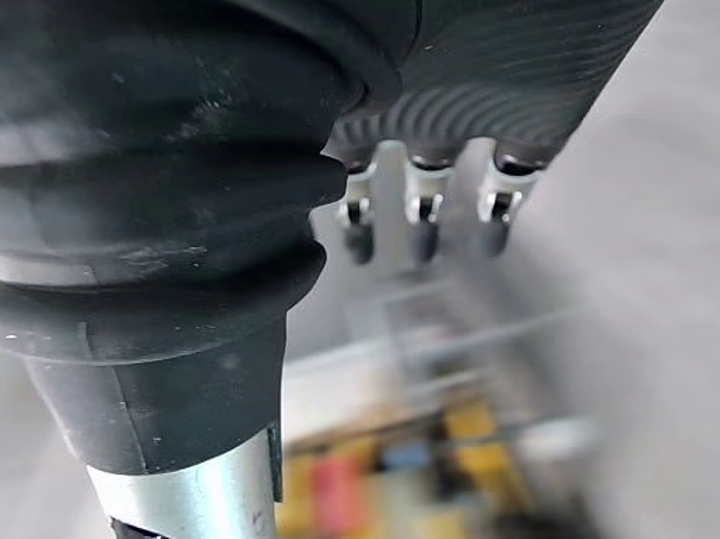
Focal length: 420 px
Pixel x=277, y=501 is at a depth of 4 in.
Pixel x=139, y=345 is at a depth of 2 in.
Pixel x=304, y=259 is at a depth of 3 in.
